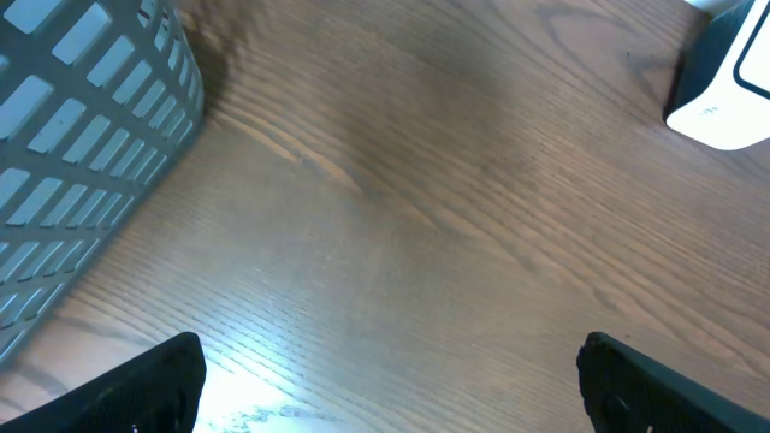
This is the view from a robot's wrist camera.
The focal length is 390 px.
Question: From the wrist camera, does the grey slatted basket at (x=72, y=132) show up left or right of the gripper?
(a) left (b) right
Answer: (a) left

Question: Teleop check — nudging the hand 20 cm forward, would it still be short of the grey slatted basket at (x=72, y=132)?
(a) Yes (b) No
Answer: (b) No

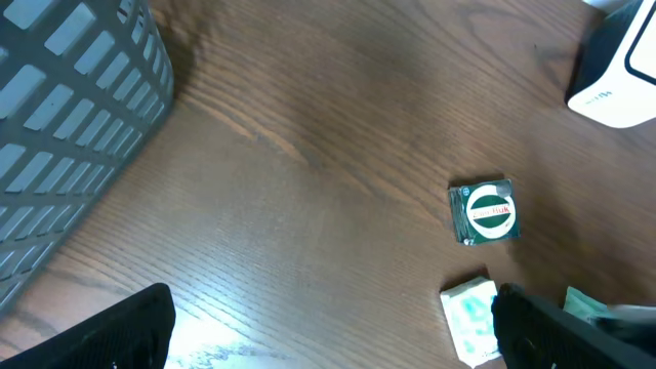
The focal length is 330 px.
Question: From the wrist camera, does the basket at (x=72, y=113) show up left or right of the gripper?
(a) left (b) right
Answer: (a) left

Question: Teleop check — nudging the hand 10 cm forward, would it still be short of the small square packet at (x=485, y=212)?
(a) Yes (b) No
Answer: (a) Yes

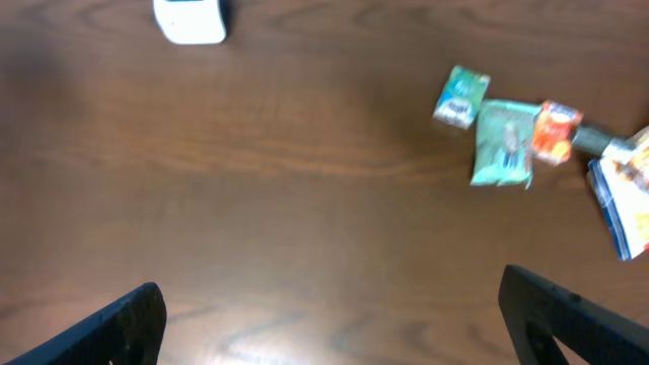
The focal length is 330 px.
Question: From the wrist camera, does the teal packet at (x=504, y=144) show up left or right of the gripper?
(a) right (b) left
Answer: (a) right

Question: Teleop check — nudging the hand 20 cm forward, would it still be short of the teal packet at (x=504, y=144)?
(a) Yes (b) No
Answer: (a) Yes

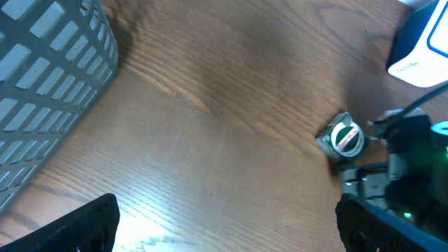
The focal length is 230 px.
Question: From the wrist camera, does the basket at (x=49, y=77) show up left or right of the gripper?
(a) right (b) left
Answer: (b) left

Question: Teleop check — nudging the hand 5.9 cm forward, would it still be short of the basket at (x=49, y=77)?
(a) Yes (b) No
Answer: (a) Yes

